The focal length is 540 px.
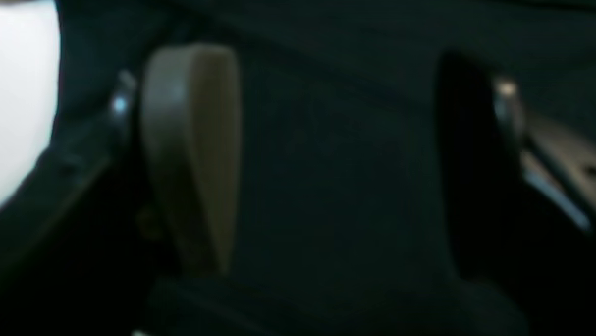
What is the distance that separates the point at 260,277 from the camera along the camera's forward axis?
0.579 feet

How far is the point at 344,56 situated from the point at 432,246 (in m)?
0.072

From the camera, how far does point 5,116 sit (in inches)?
7.15

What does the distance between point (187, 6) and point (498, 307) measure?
147mm

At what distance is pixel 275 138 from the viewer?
183 millimetres

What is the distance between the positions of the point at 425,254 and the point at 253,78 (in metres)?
0.083

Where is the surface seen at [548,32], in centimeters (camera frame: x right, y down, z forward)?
(9.5, -5.1, 19.4)

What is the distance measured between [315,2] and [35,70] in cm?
9.8

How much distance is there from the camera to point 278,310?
0.175 m

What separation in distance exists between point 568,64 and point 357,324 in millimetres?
121

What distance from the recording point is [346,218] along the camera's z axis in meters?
0.180

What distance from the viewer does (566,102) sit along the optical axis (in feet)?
0.624

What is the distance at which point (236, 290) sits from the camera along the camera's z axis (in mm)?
176

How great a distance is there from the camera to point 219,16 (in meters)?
0.188

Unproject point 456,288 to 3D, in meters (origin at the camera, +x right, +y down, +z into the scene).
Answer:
(0.053, 0.040, 0.178)

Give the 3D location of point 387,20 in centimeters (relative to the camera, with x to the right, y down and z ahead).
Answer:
(3.3, -5.4, 19.1)

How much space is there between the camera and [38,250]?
0.067 metres

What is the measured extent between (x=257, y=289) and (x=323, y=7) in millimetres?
100
